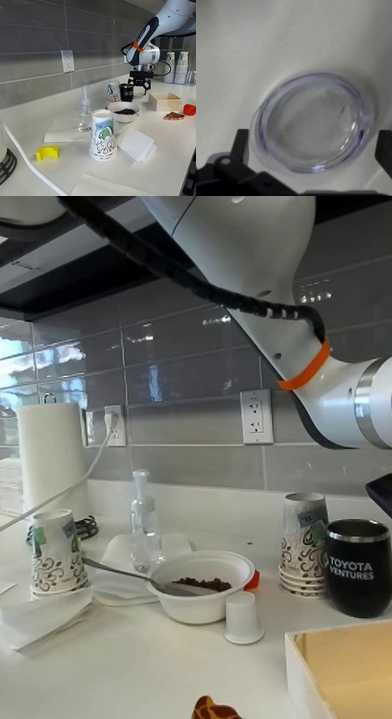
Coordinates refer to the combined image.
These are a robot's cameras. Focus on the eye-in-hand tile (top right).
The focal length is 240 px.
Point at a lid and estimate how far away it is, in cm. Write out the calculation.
Position in the image: (310, 123)
Opposite edges: (255, 149), (367, 99)
Span in the image = √((367 − 255)² + (149 − 99)²) = 123 px
True span ≈ 8.9 cm
Depth = focal length × true span ÷ span in the image = 240 × 8.9 ÷ 123 = 17.4 cm
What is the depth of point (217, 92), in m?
0.162
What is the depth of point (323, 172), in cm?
19.5
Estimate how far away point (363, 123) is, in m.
0.176
